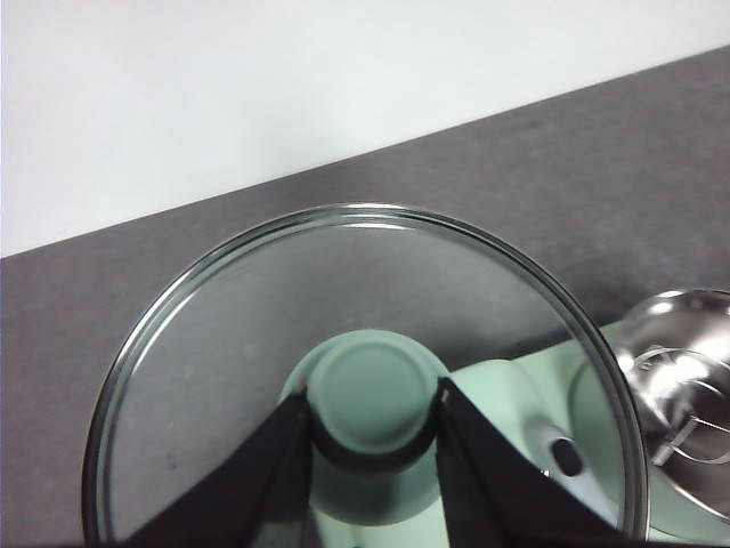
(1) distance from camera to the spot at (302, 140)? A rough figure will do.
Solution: 59 cm.
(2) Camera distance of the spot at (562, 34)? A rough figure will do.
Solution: 59 cm.
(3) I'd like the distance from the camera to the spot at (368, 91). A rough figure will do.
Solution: 56 cm.
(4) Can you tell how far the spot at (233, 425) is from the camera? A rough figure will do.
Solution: 40 cm.
